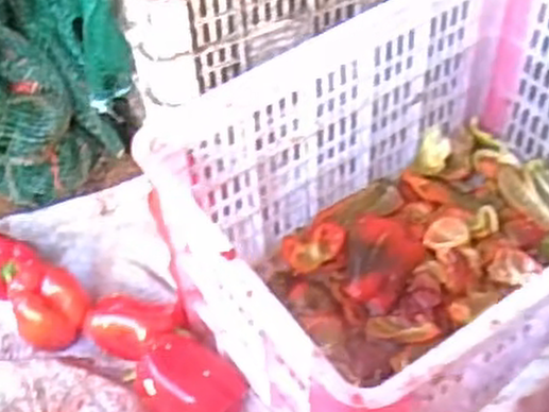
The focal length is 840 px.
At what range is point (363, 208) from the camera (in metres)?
1.043

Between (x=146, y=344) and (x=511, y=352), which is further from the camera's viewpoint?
(x=146, y=344)

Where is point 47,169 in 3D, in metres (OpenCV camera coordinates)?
(-0.298, -0.048, 1.089)

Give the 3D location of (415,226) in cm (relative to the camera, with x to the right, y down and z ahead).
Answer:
(16.9, 2.5, 100.6)

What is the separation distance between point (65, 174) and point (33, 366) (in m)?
0.310

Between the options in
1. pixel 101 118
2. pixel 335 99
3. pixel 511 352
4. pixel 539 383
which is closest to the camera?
pixel 539 383

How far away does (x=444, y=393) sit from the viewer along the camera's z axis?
2.341 ft

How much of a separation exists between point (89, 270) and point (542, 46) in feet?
1.968

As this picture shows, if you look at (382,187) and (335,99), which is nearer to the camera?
(335,99)

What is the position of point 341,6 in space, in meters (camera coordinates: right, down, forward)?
(0.084, -0.252, 1.059)

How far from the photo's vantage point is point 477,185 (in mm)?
1062

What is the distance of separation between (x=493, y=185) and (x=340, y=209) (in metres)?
0.196

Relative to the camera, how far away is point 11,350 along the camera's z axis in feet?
3.200

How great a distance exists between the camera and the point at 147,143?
77.0 centimetres

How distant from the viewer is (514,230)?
102.7 cm

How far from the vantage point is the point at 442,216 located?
40.07 inches

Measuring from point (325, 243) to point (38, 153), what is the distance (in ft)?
1.311

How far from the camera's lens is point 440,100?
1045 millimetres

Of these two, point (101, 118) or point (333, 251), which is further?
point (101, 118)

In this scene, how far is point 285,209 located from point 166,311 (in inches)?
7.29

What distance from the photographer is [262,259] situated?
1.017 meters

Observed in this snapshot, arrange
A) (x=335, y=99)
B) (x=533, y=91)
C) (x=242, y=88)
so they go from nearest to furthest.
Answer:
(x=242, y=88) < (x=335, y=99) < (x=533, y=91)

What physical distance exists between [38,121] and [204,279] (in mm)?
413
